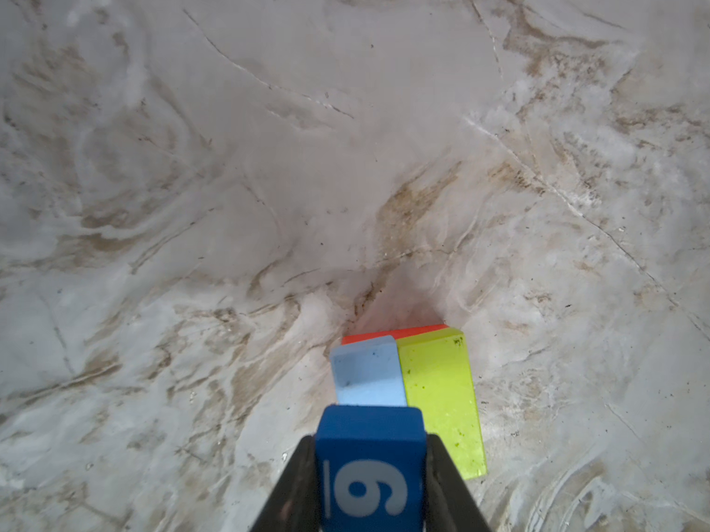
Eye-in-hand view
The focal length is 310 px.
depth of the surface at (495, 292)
Approx. 17.8 cm.
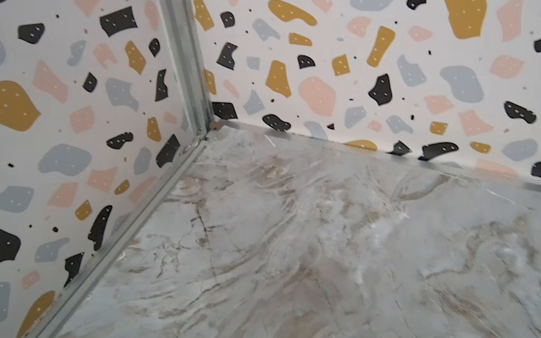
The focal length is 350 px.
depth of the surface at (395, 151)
Approx. 51.8 cm.
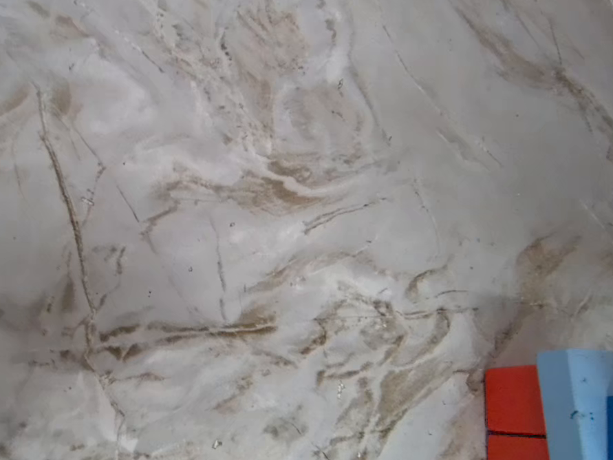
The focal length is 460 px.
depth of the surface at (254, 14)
Approx. 25.5 cm.
